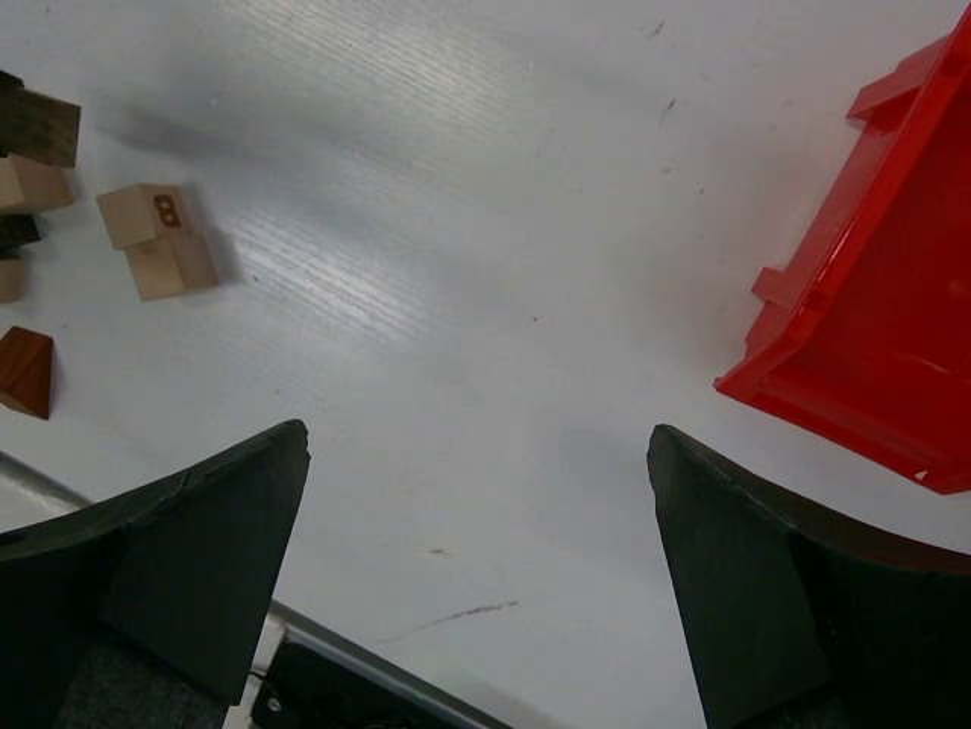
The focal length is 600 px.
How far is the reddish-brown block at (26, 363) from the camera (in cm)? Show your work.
Real size ≈ 5.3 cm
Opposite edges: (26, 330), (26, 413)
Size in pixels = 413 - 330 = 83 px
Distance from the camera = focal length × real size / size in pixels = 600 × 5.3 / 83 = 38.3 cm
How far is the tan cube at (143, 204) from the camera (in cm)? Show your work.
Real size ≈ 3.0 cm
Opposite edges: (138, 184), (152, 240)
Size in pixels = √((152 - 138)² + (240 - 184)²) = 58 px
Distance from the camera = focal length × real size / size in pixels = 600 × 3.0 / 58 = 31.0 cm
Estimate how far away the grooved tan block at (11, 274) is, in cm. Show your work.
Real size ≈ 2.9 cm
Opposite edges: (11, 255), (11, 301)
Size in pixels = 301 - 255 = 46 px
Distance from the camera = focal length × real size / size in pixels = 600 × 2.9 / 46 = 37.8 cm
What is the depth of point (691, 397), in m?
0.32
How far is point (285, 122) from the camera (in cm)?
32.1
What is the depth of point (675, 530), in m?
0.13
